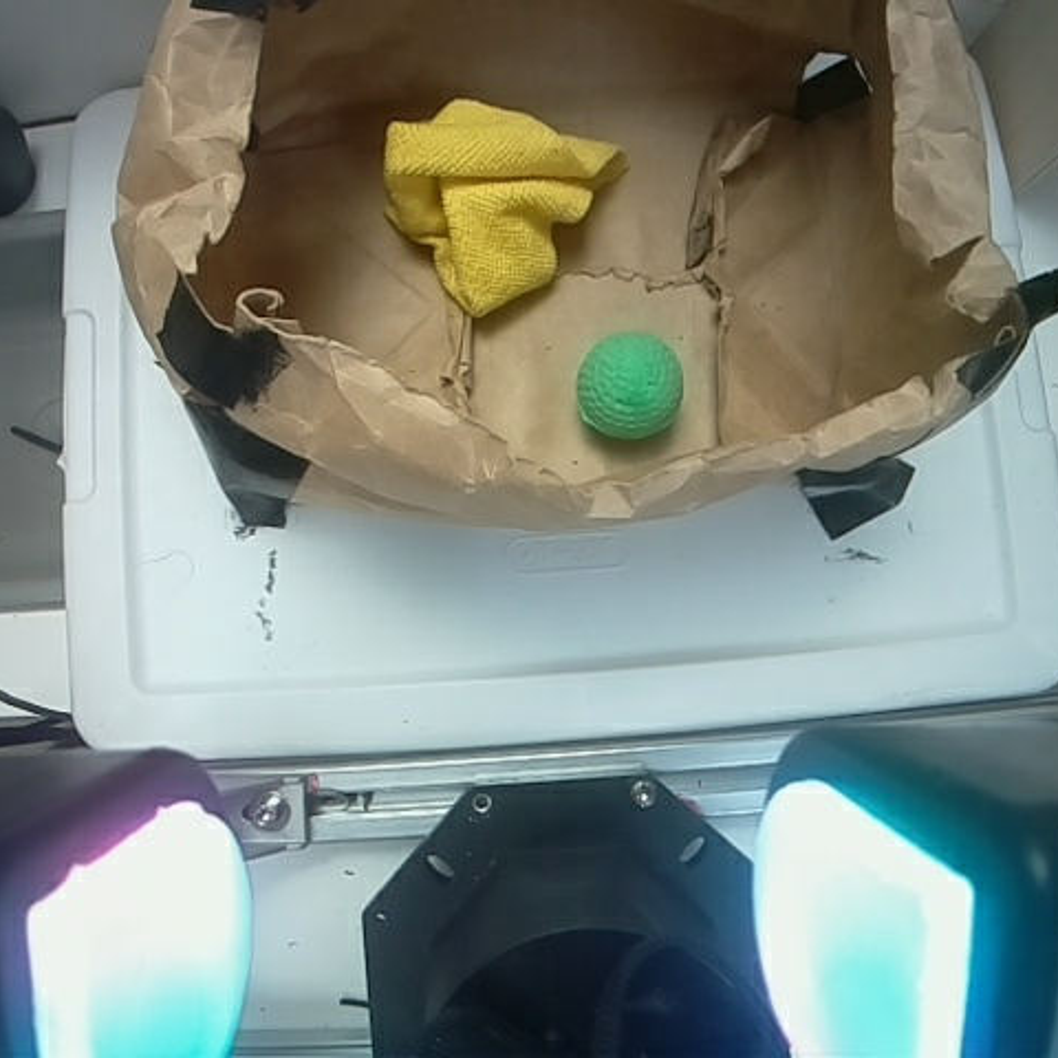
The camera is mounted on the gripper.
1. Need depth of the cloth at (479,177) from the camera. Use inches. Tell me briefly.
The z-distance from the camera to the cloth at (479,177) is 10.2 inches.
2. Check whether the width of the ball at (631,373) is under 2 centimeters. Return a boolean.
False
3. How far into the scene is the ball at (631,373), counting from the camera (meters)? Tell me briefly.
The distance from the camera to the ball at (631,373) is 0.260 meters.
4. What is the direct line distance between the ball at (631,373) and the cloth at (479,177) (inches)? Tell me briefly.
Taking depth into account, the ball at (631,373) and the cloth at (479,177) are 3.5 inches apart.
